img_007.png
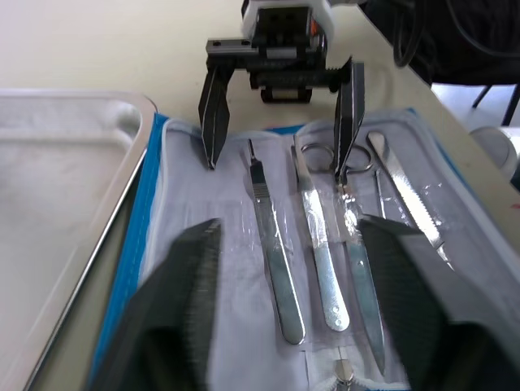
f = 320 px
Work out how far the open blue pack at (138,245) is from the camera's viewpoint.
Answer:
roughly 15.0 cm
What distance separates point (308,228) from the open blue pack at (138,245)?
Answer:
roughly 8.5 cm
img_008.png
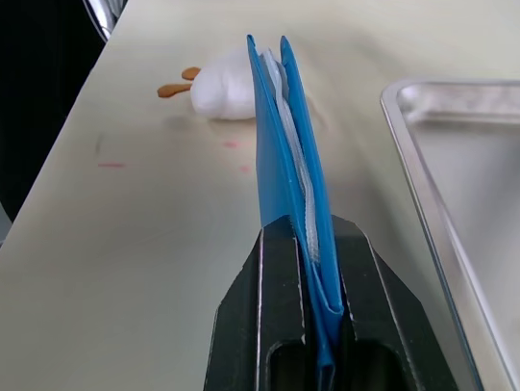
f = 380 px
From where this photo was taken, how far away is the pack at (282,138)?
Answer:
roughly 10.0 cm
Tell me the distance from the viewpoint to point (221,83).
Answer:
roughly 25.7 cm
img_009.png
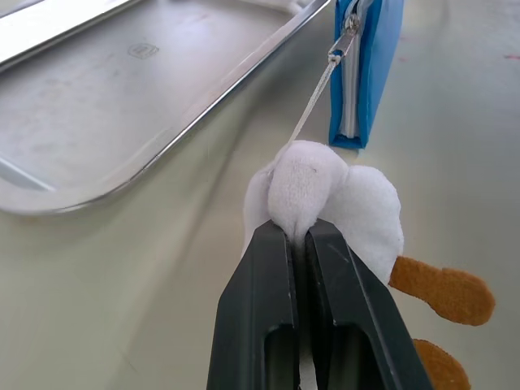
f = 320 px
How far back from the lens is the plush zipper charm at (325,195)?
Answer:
roughly 9.2 cm
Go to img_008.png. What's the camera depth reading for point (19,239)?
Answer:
roughly 20.5 cm
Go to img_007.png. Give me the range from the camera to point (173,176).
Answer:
roughly 19.1 cm
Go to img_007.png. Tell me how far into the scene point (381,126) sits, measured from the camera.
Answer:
roughly 21.9 cm
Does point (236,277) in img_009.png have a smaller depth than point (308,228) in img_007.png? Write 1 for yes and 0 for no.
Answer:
1
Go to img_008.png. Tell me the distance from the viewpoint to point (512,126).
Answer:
roughly 28.0 cm
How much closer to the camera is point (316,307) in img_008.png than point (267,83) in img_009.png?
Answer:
17.0 cm
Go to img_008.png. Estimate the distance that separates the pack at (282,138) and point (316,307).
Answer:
roughly 5.0 cm
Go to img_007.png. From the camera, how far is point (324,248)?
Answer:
roughly 15.9 cm
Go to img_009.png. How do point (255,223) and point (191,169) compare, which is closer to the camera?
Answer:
point (255,223)
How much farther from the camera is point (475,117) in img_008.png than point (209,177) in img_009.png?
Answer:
10.2 cm
